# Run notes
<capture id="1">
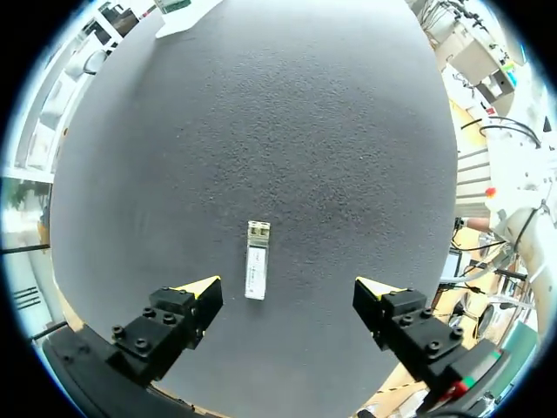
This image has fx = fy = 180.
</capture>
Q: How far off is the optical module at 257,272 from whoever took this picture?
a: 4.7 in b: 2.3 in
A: a
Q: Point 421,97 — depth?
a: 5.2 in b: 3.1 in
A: a
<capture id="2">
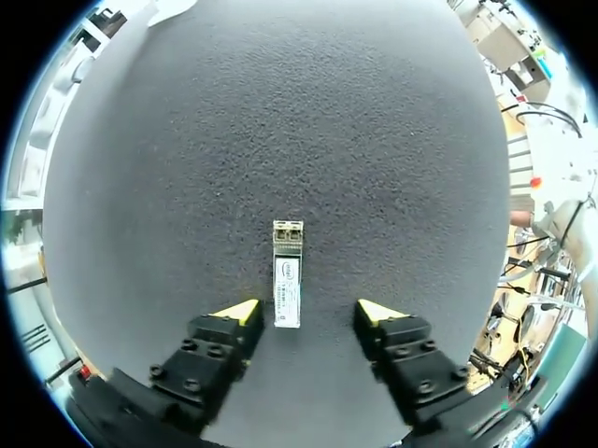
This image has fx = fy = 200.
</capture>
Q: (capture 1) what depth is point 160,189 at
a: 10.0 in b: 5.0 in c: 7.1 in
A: b
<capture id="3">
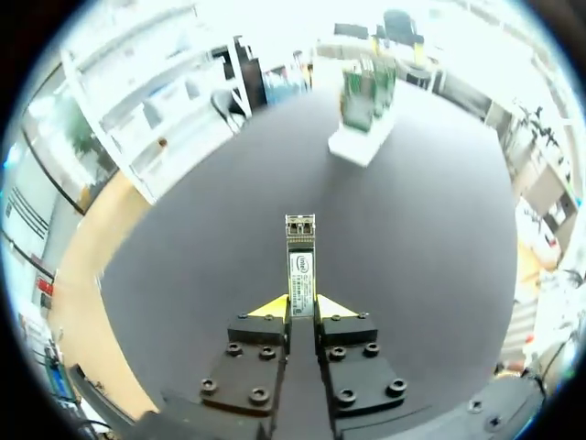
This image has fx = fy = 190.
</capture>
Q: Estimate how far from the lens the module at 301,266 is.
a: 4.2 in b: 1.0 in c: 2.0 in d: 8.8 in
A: a
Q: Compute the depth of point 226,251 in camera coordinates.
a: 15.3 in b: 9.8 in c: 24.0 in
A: b
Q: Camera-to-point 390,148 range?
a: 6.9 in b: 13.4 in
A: b
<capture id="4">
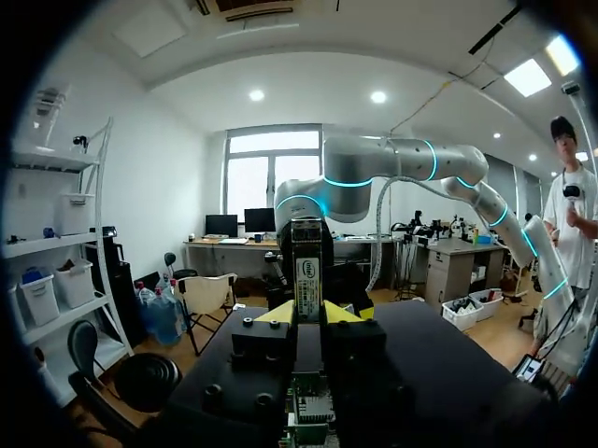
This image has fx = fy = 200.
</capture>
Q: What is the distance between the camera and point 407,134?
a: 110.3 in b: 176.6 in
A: a
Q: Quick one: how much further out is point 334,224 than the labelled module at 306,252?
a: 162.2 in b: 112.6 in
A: b
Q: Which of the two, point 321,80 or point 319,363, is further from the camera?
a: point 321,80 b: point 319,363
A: a
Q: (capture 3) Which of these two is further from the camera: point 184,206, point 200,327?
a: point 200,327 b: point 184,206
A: b
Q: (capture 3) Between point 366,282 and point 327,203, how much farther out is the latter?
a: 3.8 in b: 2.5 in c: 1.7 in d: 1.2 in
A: b
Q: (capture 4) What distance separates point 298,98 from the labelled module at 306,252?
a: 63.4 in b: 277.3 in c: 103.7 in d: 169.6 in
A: c
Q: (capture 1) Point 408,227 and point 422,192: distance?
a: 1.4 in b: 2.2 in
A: a
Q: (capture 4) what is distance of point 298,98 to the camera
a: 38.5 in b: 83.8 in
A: b
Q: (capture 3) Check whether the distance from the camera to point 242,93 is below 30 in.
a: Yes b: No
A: b
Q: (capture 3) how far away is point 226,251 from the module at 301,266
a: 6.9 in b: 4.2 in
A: a
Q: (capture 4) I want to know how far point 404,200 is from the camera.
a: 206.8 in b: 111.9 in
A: b
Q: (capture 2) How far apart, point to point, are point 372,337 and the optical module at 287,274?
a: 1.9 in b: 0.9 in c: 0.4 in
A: a
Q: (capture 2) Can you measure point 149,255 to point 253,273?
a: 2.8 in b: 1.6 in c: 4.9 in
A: a
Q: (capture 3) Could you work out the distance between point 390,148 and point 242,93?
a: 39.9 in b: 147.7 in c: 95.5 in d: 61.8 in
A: d
